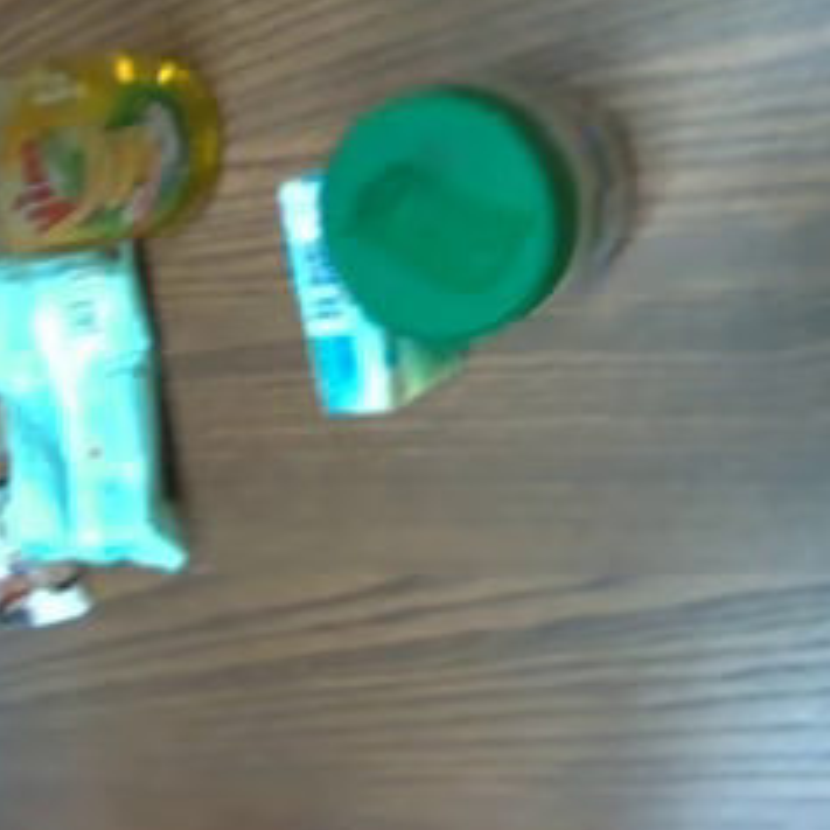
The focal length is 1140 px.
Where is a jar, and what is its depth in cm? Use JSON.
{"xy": [474, 180], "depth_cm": 28.4}
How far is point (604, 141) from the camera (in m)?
0.329
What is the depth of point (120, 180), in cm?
36.3
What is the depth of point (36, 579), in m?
0.473
